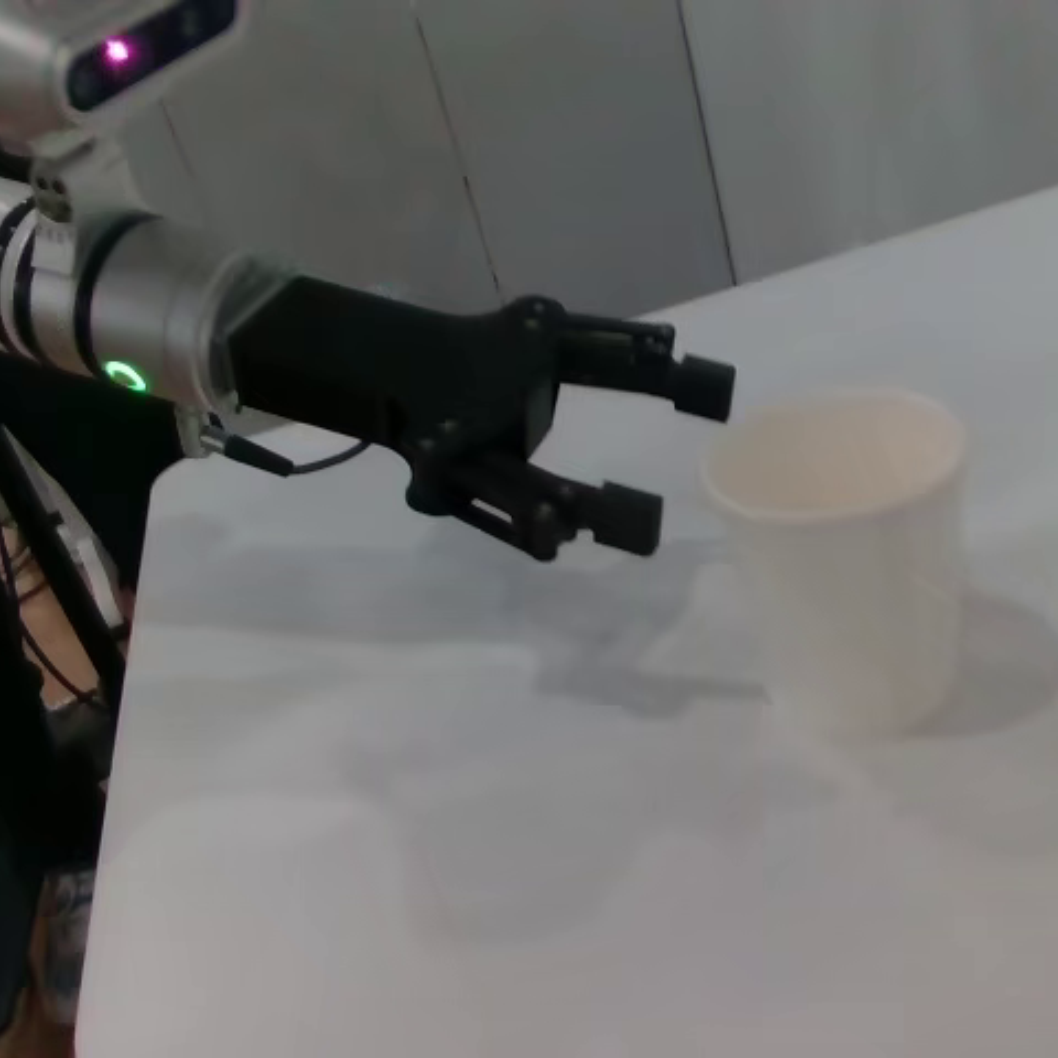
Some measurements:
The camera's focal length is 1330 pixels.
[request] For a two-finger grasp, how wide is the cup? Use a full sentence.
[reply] The real width of the cup is roughly 2.3 in.
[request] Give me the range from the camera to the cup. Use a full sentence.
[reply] The estimated depth of the cup from the camera is 15.7 in.
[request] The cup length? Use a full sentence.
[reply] A ruler laid along the cup would read about 3.9 in.
